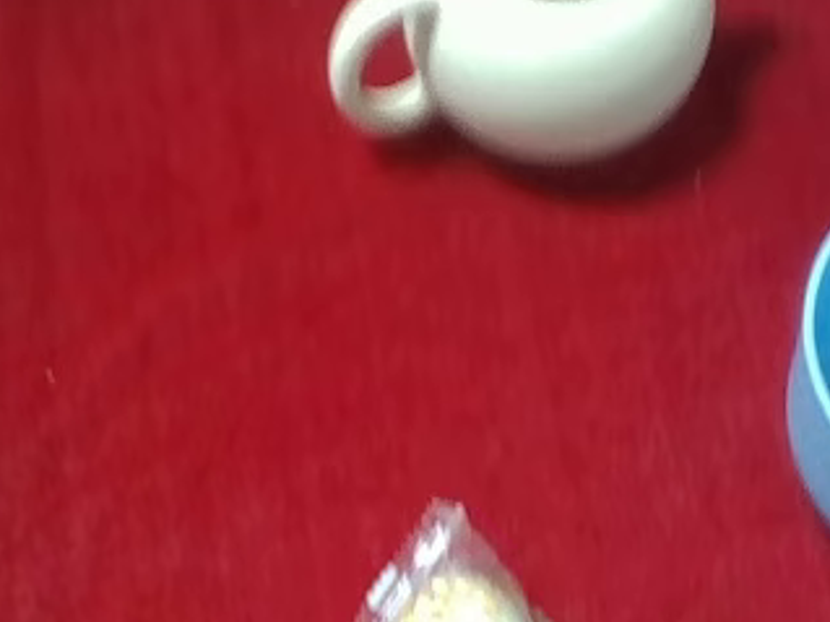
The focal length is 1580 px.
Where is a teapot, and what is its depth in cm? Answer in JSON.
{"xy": [552, 6], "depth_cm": 41.9}
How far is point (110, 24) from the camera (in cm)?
49.5
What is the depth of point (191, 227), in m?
0.461
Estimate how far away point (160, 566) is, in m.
0.413
